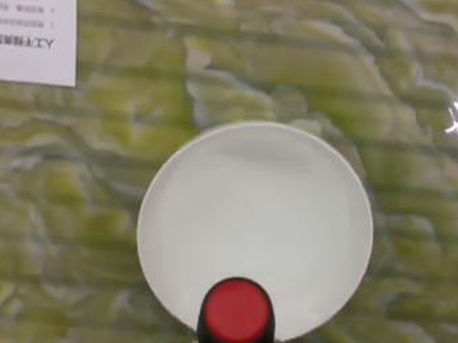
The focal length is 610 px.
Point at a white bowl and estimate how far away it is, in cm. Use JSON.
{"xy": [257, 215], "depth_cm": 53.2}
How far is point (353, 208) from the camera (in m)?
0.490
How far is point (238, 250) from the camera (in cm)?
53.5
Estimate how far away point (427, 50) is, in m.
0.521
